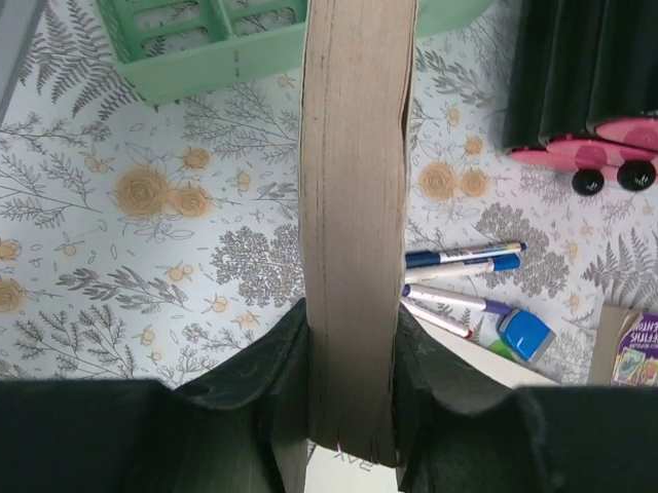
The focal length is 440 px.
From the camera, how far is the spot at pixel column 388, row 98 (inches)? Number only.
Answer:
3.9
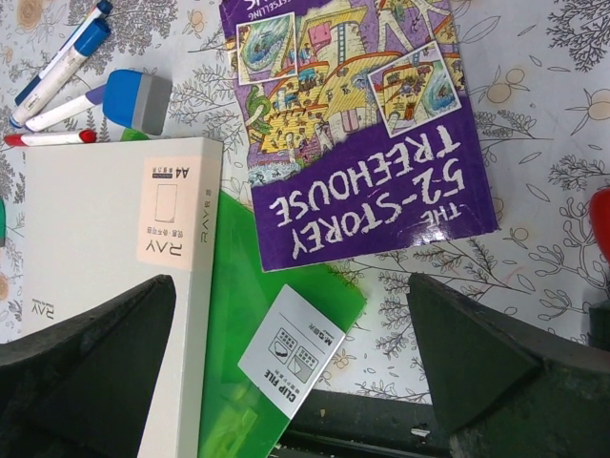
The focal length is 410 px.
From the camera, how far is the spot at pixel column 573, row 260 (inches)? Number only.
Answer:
8.3
